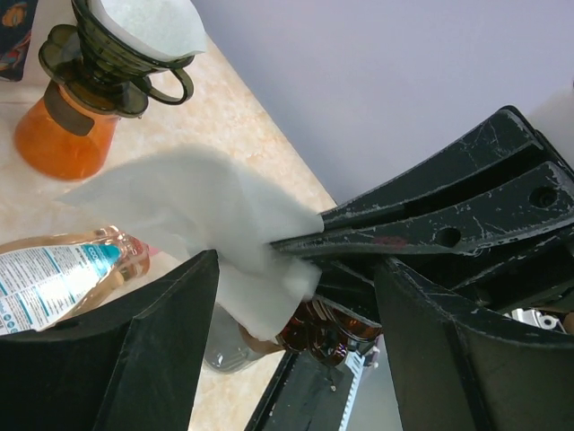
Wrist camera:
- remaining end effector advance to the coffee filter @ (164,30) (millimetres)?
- 199 millimetres along the approach axis.
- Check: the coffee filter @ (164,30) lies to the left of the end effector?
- yes
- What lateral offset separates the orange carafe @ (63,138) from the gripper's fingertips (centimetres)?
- Best guess: 23.1 centimetres to the left.
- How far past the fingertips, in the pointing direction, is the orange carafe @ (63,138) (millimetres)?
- Still 198 millimetres.
